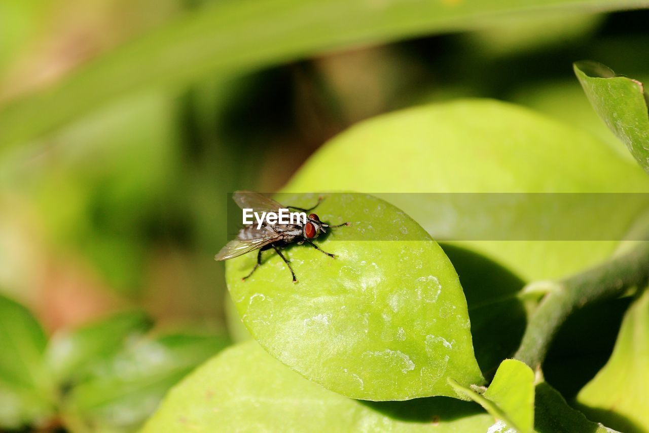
1. Find the true width of the green leaf @ (x=362, y=305).
(1) 4 centimetres
(2) 2 centimetres
(2) 2 centimetres
2. Please report the distance between the lens and the fly.
(1) 5 centimetres
(2) 10 centimetres
(3) 2 centimetres
(2) 10 centimetres
3. Depth estimate for the blurred green leaf @ (x=294, y=403), please.
(1) 18 centimetres
(2) 12 centimetres
(3) 8 centimetres
(4) 27 centimetres
(3) 8 centimetres
